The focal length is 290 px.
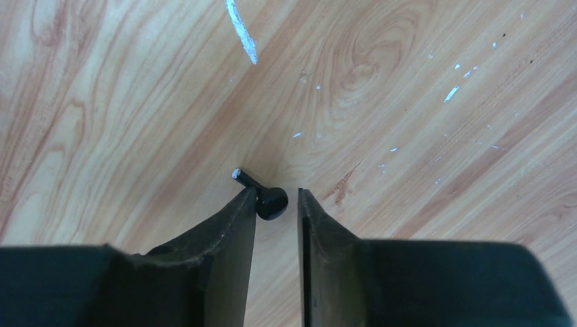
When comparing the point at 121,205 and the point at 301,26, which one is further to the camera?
the point at 121,205

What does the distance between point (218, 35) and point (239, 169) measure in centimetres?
6.4

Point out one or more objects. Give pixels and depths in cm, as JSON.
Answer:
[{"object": "white scratch", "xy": [241, 30], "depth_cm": 11.6}]

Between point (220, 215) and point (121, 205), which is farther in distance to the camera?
point (121, 205)

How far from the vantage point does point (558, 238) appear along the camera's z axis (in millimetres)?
222

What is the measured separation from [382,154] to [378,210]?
1.58 inches

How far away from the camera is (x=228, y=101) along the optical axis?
130 mm

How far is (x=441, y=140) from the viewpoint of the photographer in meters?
0.158

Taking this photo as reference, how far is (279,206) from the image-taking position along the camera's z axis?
0.512 ft

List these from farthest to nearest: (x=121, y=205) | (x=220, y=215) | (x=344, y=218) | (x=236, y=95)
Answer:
(x=344, y=218)
(x=121, y=205)
(x=236, y=95)
(x=220, y=215)

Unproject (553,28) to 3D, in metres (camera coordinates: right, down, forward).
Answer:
(0.124, -0.062, 0.135)

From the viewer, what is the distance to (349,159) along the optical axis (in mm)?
155

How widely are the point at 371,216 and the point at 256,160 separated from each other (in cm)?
8.3

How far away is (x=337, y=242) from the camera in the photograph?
0.079 meters

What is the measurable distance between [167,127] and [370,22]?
0.099 metres

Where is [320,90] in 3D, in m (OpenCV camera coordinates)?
(0.016, -0.033, 0.133)

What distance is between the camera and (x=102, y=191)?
0.143 metres

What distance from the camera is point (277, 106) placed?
134mm
